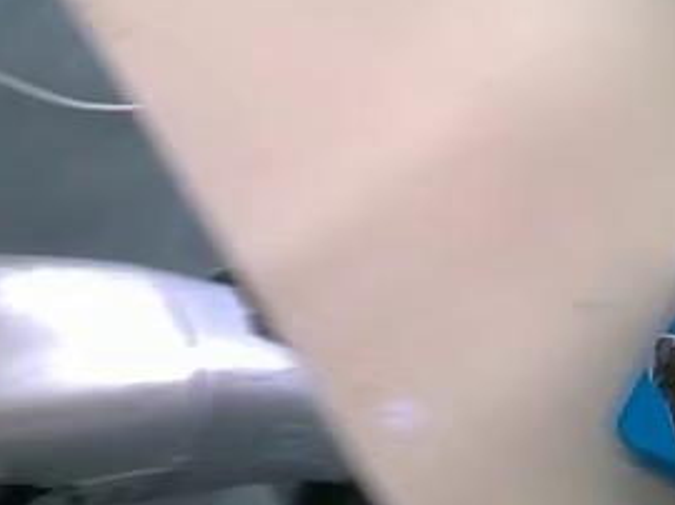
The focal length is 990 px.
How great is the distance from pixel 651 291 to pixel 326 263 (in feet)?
0.156

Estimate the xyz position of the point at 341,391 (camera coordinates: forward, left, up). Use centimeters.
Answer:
(14.4, 0.0, -2.0)

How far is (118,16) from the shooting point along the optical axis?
0.191 m

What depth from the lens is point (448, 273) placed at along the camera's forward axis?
14.6 cm

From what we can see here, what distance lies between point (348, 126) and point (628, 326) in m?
0.056

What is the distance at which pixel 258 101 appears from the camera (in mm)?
172

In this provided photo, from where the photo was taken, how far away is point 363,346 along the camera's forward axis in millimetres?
146

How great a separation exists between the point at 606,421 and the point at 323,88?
0.073m

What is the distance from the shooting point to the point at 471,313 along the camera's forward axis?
0.142 m

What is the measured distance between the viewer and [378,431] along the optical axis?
0.139 meters

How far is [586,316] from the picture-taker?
5.35 inches

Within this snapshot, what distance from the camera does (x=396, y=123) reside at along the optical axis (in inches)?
6.31

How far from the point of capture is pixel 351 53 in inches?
6.66

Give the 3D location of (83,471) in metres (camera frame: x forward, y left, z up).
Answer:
(0.357, 0.094, -0.081)

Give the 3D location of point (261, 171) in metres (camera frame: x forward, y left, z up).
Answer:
(0.166, 0.013, 0.013)
